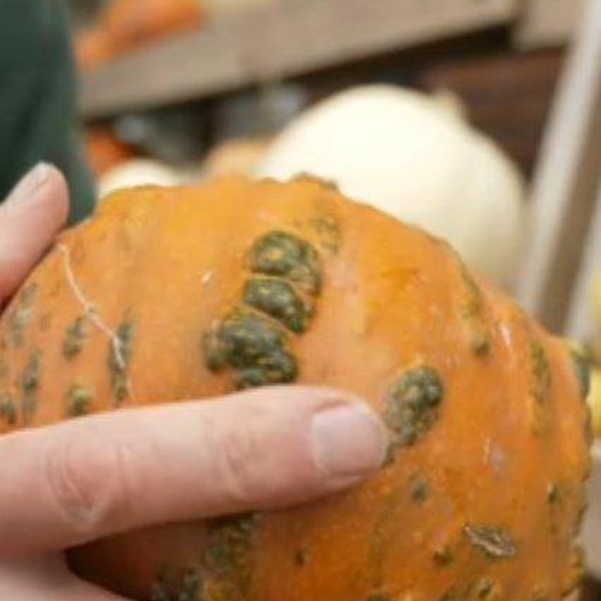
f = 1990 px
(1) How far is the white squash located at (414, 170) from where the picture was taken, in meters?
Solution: roughly 1.092m
